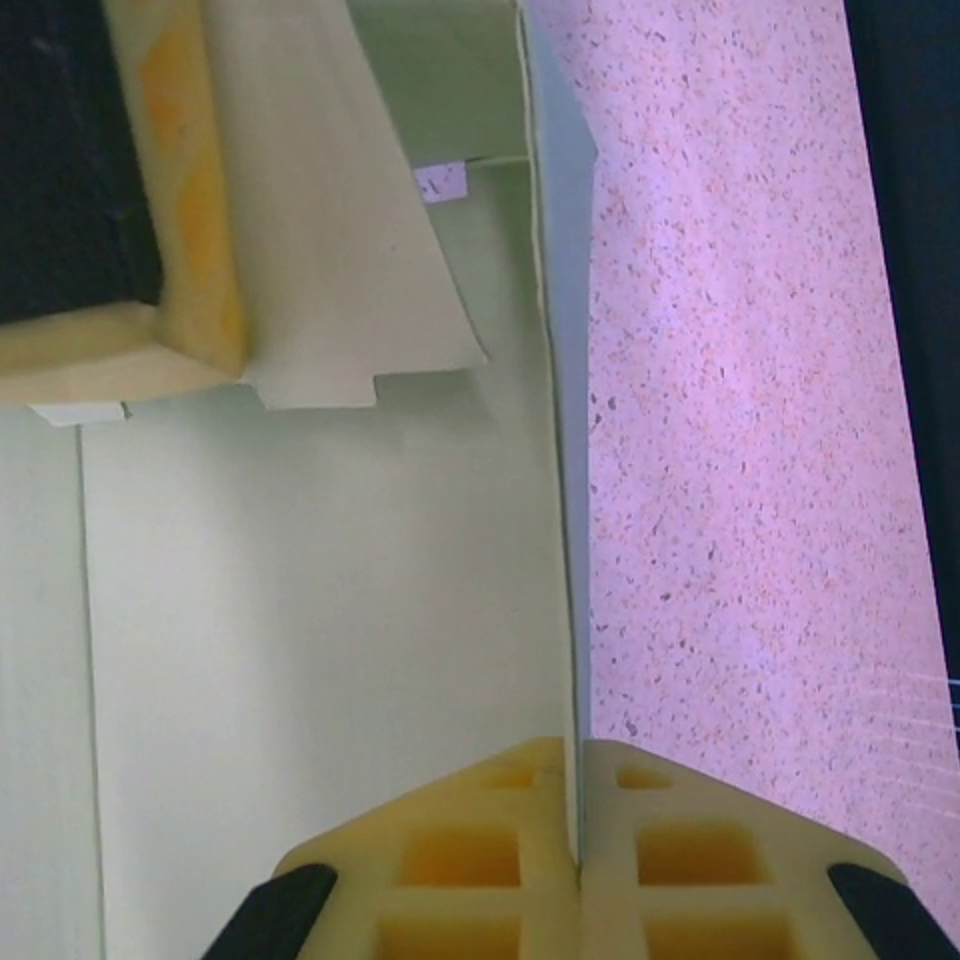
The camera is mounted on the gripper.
Relative to the jaws, the side-to-side position of the paper box near column 325, row 661 is 0.050 meters to the left.
Along where the gripper points, the separation between its tips and the paper box near column 325, row 661 is 0.058 meters.
